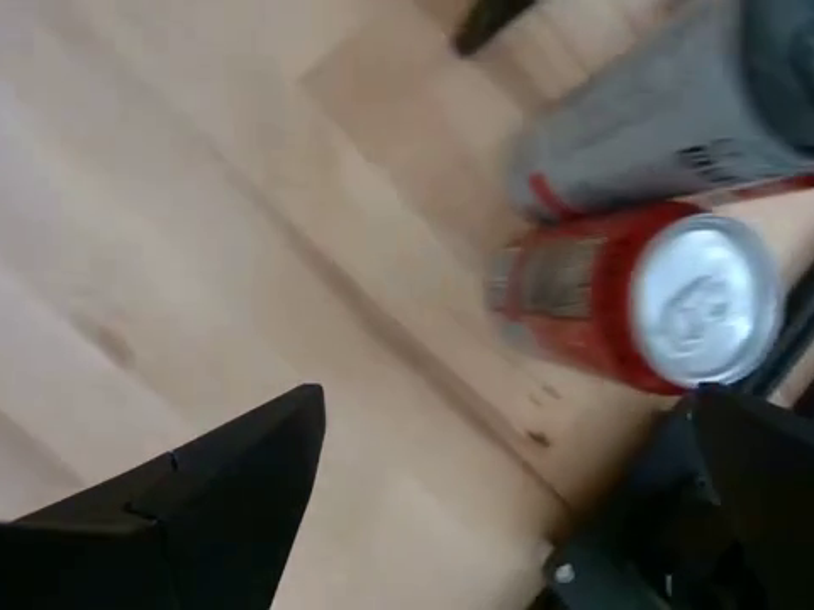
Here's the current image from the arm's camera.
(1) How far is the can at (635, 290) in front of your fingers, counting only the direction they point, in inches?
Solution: 2.4 inches
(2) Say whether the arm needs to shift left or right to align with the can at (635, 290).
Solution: right
